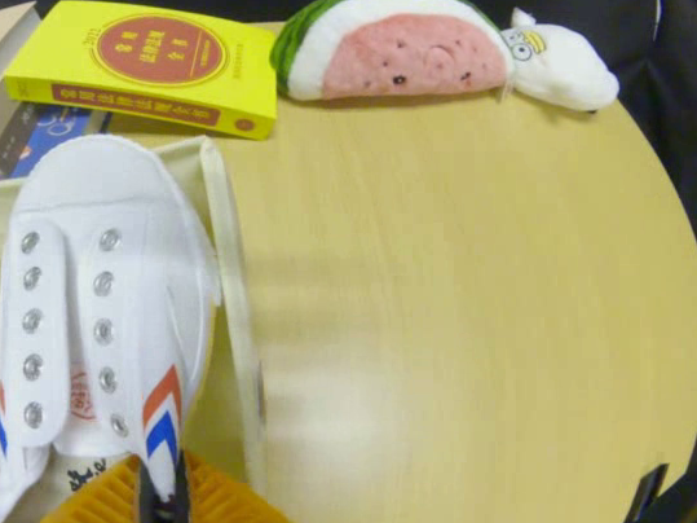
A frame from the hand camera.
Is it more than 80 cm from the camera to the surface at (386, 43)?
[1] Yes [2] No
Answer: 2
What is the true 3D distance from the surface at (386, 43) to the surface at (189, 281)?
[1] 22.6 cm [2] 35.8 cm
Answer: 2
For the surface at (308, 57) and the surface at (423, 444), whose distance to the camera is larger?
[1] the surface at (308, 57) [2] the surface at (423, 444)
Answer: 1
